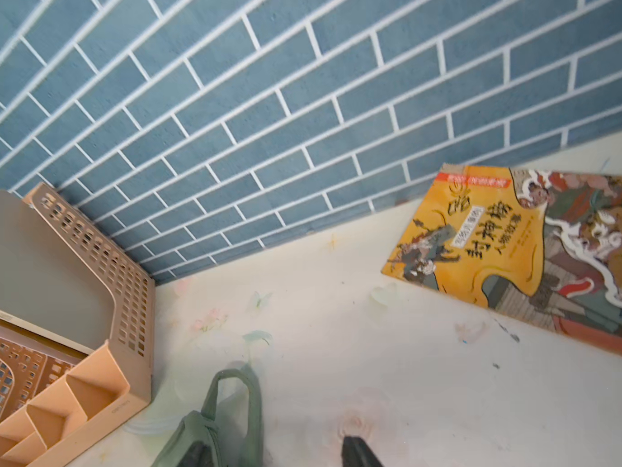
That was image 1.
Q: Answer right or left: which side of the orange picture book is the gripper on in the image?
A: left
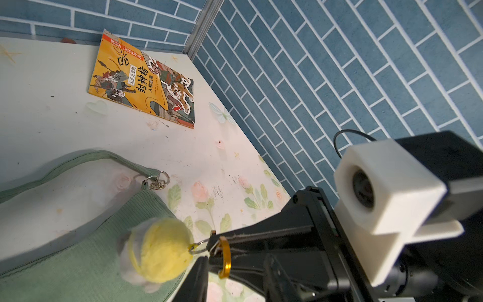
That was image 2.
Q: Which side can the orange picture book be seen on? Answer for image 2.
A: left
